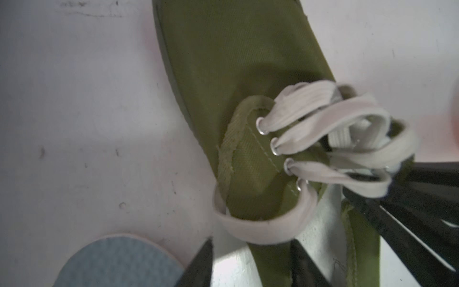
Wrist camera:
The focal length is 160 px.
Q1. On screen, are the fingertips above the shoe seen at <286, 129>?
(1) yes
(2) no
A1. 2

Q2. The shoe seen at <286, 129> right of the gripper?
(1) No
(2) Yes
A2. 2

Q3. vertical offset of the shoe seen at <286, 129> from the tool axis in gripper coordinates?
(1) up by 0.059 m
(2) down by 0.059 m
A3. 1

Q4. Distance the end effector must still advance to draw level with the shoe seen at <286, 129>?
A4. 0.018 m

